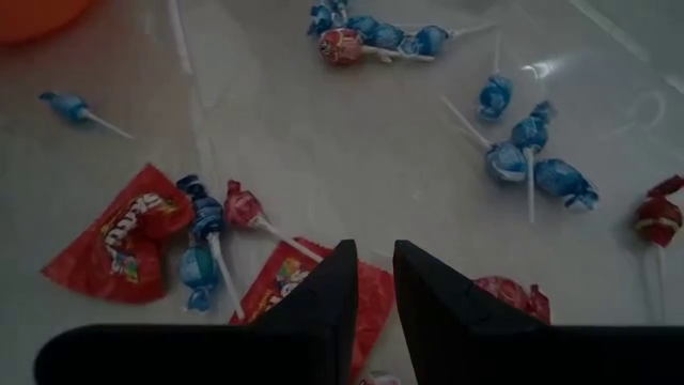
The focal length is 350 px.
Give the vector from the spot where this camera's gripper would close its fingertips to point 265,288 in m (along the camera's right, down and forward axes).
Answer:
(-0.053, 0.032, 0.078)

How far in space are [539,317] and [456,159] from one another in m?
0.10

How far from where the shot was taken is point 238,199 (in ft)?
0.66

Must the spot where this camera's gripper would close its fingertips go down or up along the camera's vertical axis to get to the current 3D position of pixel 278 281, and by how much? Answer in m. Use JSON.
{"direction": "down", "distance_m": 0.029}

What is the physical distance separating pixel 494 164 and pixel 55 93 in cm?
31.5

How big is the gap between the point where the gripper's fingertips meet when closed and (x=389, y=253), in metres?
0.09

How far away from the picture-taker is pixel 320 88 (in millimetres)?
263

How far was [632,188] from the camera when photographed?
0.676ft

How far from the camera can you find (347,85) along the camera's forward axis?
10.35 inches

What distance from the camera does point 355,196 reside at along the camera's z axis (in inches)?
8.45

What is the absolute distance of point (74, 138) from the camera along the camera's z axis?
25.2 centimetres

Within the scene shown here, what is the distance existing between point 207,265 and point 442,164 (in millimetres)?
152

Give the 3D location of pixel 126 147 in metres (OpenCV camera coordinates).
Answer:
(-0.155, -0.034, 0.245)

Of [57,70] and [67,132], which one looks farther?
[57,70]

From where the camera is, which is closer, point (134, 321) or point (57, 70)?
point (134, 321)

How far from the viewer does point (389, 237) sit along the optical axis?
200mm

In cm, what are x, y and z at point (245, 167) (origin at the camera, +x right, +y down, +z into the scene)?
(-6.6, -1.8, 23.0)

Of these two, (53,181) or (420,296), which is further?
(53,181)

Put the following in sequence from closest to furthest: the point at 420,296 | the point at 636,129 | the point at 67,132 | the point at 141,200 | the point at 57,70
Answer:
the point at 420,296, the point at 141,200, the point at 636,129, the point at 67,132, the point at 57,70

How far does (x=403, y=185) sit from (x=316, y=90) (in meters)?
0.10

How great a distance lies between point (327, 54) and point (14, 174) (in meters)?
0.24

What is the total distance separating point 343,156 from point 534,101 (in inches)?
5.62

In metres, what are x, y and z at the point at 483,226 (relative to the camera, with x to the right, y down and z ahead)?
(0.080, 0.018, 0.200)

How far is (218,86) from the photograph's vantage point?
27.1 centimetres

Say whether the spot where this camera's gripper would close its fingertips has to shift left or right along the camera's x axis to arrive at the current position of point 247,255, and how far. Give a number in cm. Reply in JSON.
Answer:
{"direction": "left", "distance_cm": 6.6}

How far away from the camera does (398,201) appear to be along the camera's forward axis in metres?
0.21

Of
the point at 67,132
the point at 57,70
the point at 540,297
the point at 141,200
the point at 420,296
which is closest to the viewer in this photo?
the point at 420,296
